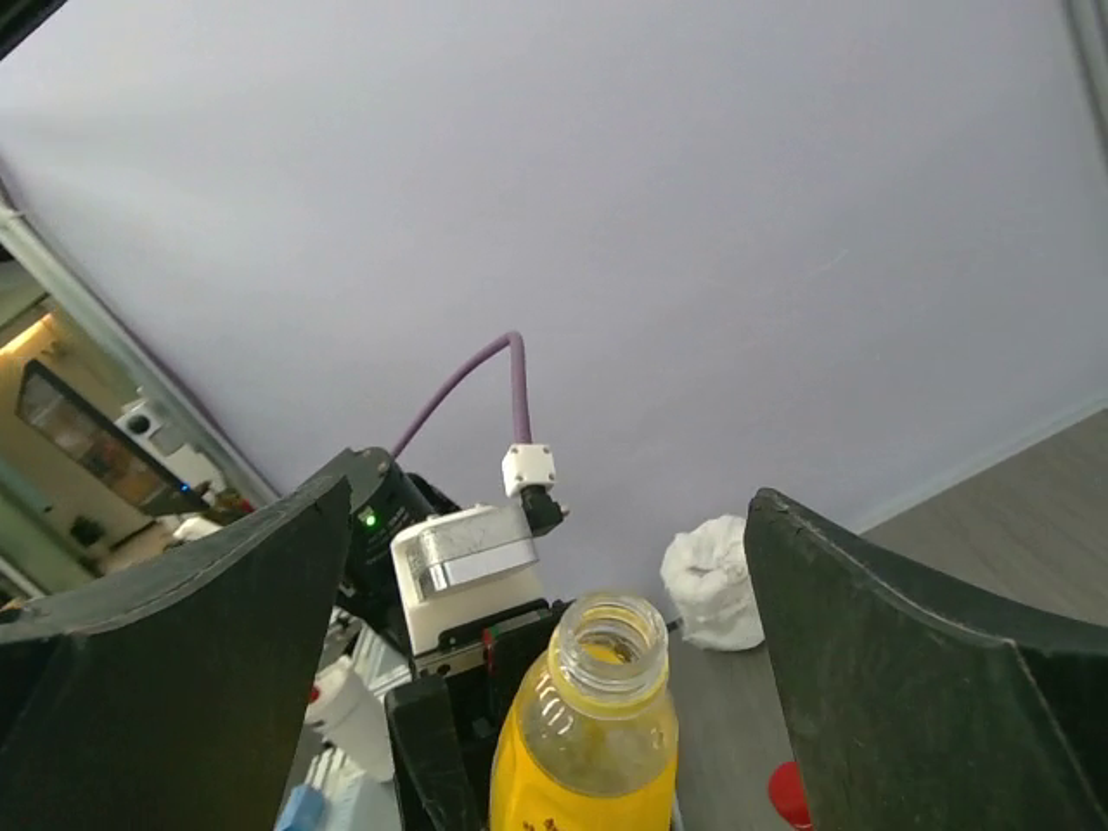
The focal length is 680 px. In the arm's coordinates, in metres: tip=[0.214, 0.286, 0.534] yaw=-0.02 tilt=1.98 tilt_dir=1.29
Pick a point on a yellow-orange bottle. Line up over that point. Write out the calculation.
Yellow-orange bottle: pixel (586, 752)
Spot straight below the gripper: (650, 652)
Gap right in the picture ≈ -0.030 m
Gap up in the picture ≈ -0.002 m
Picture right, in the arm's axes = (cos(yaw), sin(yaw)) = (cos(-0.02), sin(-0.02)) = (1.000, -0.020)
Picture up, in the arm's axes = (-sin(yaw), cos(yaw)) = (0.020, 1.000)
Move = gap right × picture right + gap up × picture up = -0.030 × (1.000, -0.020) + (-0.002) × (0.020, 1.000) = (-0.030, -0.001) m
Target = tip + move = (0.214, 0.286) + (-0.030, -0.001) = (0.184, 0.285) m
Distance to move = √((-0.030)² + (-0.001)²) = 0.030 m
Lined up before the move (within 0.02 m)? 0.030 ≥ 0.02, so no
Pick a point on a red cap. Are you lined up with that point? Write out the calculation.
Red cap: pixel (786, 788)
Spot straight below the gripper: (650, 652)
Gap right in the picture ≈ -0.022 m (measured parallel to the ground, though from here the point appears right of the landing spot)
Gap up in the picture ≈ 0.135 m (measured parallel to the ground, though from here the point appears below the landing spot)
Picture right, in the arm's axes = (cos(yaw), sin(yaw)) = (cos(-0.02), sin(-0.02)) = (1.000, -0.020)
Picture up, in the arm's axes = (-sin(yaw), cos(yaw)) = (0.020, 1.000)
Move = gap right × picture right + gap up × picture up = -0.022 × (1.000, -0.020) + 0.135 × (0.020, 1.000) = (-0.019, 0.135) m
Target = tip + move = (0.214, 0.286) + (-0.019, 0.135) = (0.195, 0.421) m
Distance to move = √((-0.019)² + 0.135²) = 0.136 m
Lined up (within 0.02 m)? 0.136 ≥ 0.02, so no
